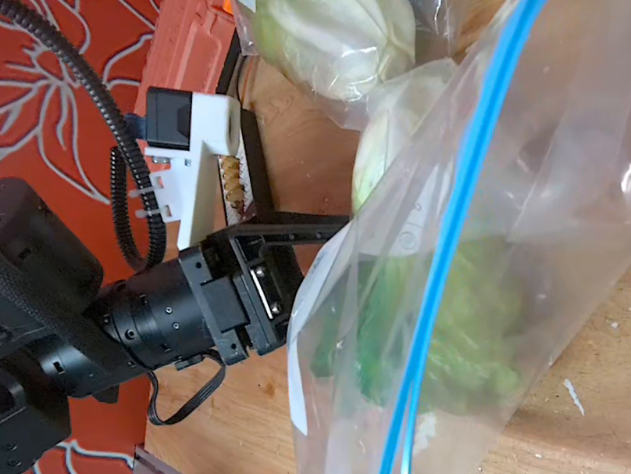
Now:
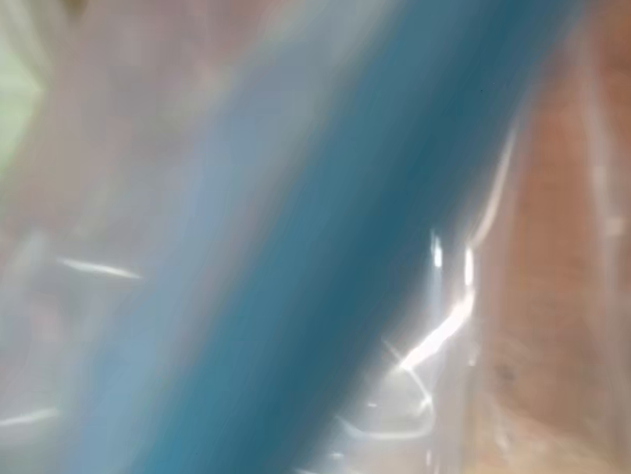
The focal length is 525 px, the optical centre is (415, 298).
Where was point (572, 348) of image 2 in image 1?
out of view
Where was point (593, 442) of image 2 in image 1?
out of view
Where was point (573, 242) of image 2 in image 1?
out of view
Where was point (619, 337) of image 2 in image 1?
out of view
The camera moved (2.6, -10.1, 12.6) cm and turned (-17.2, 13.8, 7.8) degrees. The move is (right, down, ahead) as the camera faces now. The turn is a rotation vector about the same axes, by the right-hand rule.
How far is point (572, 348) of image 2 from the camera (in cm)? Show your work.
In image 1: out of view, so can't triangulate
Depth by eye ≈ 11.5 cm
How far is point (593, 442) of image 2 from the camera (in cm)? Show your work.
In image 1: out of view, so can't triangulate
Depth by eye ≈ 11.7 cm
